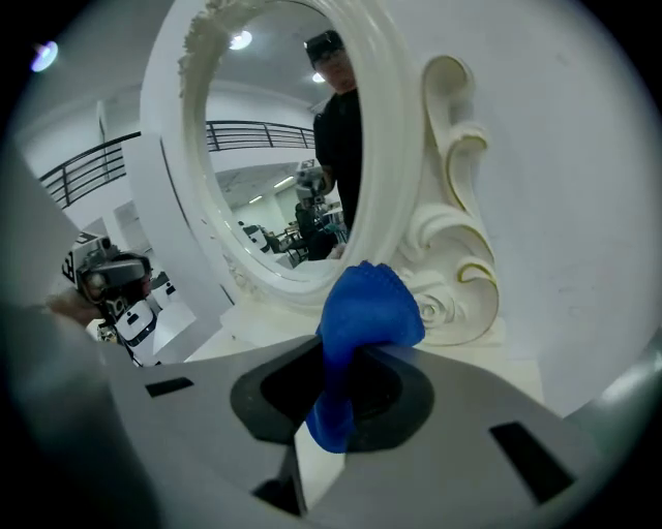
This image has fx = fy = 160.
the spot at pixel (214, 159) behind the spot at pixel (474, 230) (depth) = 226cm.
which farther the spot at pixel (398, 352) or the spot at pixel (228, 276) = The spot at pixel (228, 276).
the spot at pixel (474, 230) ↔ the blue cloth seen at (356, 332) distance = 13cm.
the blue cloth seen at (356, 332) depth = 9cm.
